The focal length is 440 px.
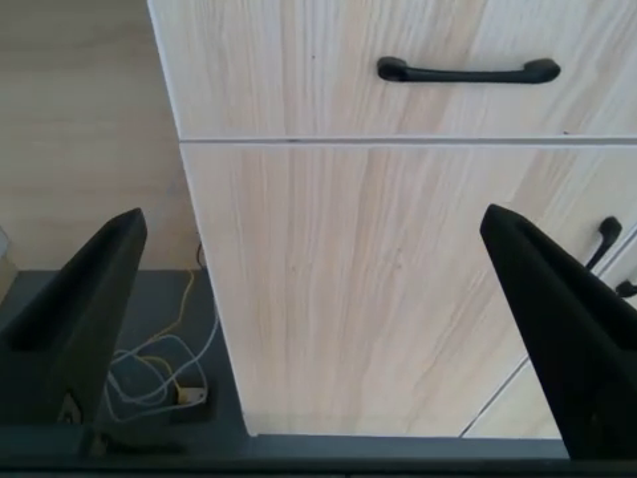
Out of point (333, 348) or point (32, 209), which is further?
point (32, 209)

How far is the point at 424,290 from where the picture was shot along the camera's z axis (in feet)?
1.988

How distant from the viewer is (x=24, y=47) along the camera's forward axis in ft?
2.618

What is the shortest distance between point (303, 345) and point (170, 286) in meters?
0.638

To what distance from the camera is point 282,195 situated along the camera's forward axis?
43.7cm

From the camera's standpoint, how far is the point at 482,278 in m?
0.591

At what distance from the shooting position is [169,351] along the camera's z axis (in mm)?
1117

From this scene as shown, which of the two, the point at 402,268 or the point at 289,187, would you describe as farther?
the point at 402,268

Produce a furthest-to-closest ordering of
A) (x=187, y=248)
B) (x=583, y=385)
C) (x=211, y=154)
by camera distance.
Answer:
(x=187, y=248), (x=211, y=154), (x=583, y=385)

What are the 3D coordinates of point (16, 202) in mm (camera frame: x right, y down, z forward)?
(-809, -98, 1109)

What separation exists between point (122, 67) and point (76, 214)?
499 millimetres

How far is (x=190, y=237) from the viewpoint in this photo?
125.1cm

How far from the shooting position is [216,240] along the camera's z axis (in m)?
0.491

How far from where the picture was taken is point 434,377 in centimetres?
84.2

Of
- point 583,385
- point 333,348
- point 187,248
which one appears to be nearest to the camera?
point 583,385

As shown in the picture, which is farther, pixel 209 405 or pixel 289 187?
pixel 209 405

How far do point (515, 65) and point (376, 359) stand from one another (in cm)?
54.3

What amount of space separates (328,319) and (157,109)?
60.5 centimetres

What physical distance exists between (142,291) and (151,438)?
1.304 feet

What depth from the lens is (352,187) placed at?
43.6 cm

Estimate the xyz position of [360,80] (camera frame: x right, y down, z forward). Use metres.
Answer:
(0.032, -0.124, 0.342)

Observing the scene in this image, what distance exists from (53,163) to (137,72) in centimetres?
35.7

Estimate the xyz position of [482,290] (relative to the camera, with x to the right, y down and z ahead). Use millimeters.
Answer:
(224, 70, 616)
